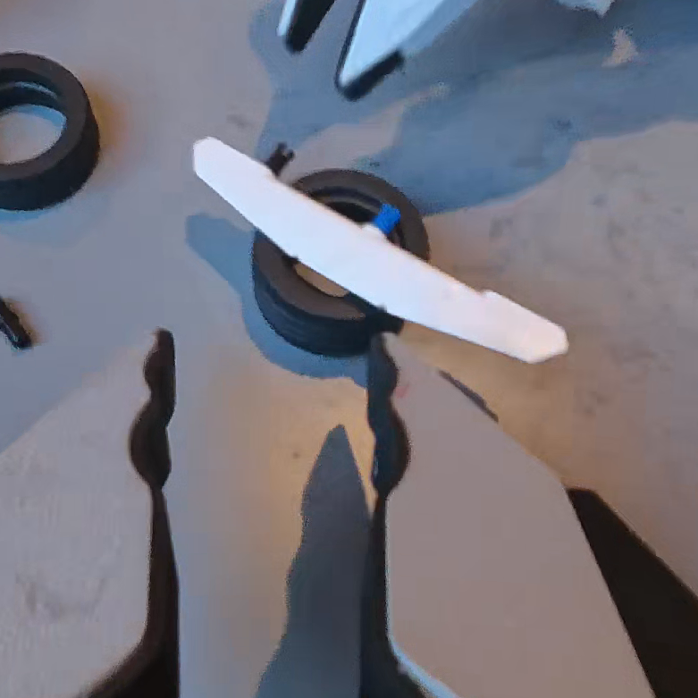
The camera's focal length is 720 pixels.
- I need to know which is nearer the camera, the spot at 674,141 or the spot at 567,601.
- The spot at 567,601.
- Distance from the spot at 159,137 to the spot at 682,631? Roughly is fine.
- 18 cm.
- Which is closest to the camera between the spot at 682,631 and the spot at 301,376?
- The spot at 682,631.
- Less than 52 cm from the camera: is that where the spot at 159,137 is? (Y/N)
- Y.
- Checking: how far is the spot at 695,328 from my camera right now? Roughly is fine.
- 21 cm.
- Give me the range from the camera to the spot at 451,44. Roughly is fine.
- 23 cm.
- How far off is the spot at 301,376 from the spot at 567,601? Roughly is fine.
- 12 cm.
